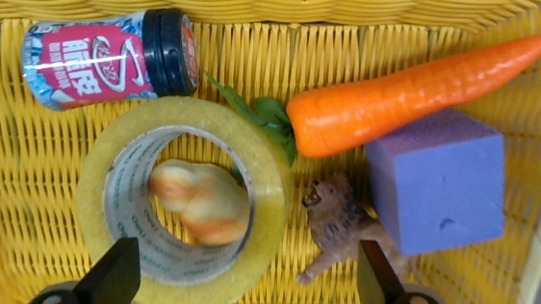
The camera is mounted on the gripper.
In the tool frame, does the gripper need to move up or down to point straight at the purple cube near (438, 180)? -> up
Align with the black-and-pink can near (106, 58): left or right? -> left
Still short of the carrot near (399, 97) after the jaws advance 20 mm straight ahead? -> yep
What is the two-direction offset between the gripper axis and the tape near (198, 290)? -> 29 mm left, 34 mm down
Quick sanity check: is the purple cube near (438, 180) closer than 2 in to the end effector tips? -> nope
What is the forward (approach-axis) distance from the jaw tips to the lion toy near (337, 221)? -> 71 mm
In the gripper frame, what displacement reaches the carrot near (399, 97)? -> 78 mm right, 63 mm up, 46 mm forward
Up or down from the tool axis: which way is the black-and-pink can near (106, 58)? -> up
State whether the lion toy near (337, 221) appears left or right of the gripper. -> right
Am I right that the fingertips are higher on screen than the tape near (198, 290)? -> yep
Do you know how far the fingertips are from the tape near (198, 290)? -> 51 mm
